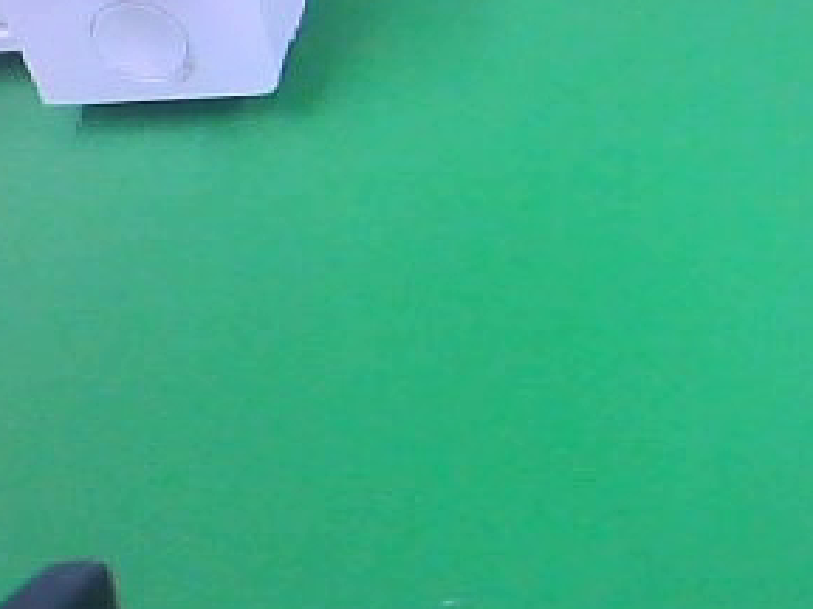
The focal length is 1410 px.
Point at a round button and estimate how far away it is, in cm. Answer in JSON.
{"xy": [139, 35], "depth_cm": 51.1}
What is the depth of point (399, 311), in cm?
47.6
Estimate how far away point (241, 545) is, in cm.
42.1
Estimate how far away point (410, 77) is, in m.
0.557
